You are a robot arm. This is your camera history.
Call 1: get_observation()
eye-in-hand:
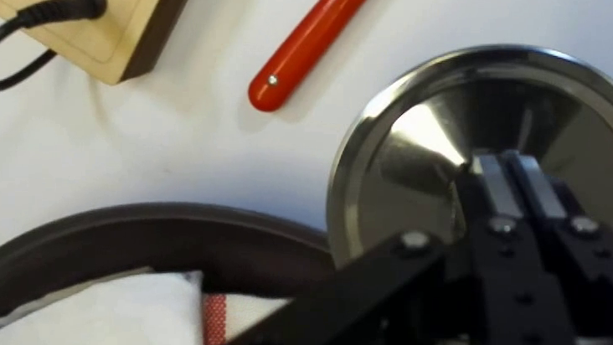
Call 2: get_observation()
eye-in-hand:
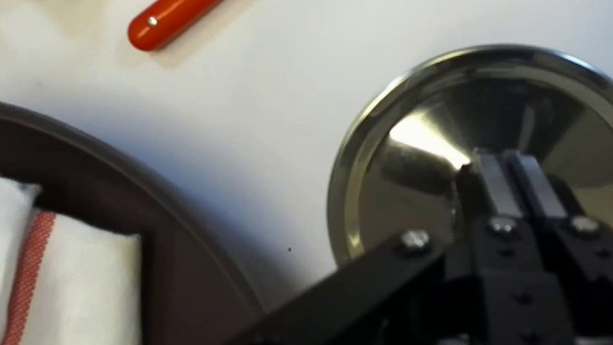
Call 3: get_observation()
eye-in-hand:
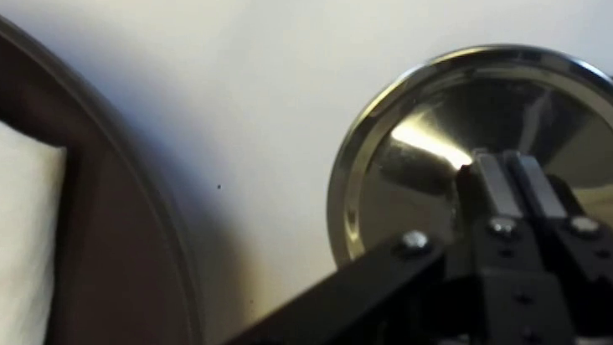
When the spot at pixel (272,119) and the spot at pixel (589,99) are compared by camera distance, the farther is the spot at pixel (272,119).
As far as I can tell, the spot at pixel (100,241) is 32.2cm from the camera.
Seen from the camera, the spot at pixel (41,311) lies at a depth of 32.7cm.
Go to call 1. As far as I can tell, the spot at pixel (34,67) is 29.4cm from the camera.
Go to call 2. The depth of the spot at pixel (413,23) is 26.3cm.
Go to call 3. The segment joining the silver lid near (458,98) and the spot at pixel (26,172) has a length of 20.9cm.
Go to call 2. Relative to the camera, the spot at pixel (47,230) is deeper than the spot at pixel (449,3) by 5.0cm.
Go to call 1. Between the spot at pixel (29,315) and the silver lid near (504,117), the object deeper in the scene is the spot at pixel (29,315).
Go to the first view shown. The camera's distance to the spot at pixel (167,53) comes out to 29.6cm.
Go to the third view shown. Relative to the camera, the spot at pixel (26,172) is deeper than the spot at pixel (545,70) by 13.1cm.
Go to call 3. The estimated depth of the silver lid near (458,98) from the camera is 17.5cm.
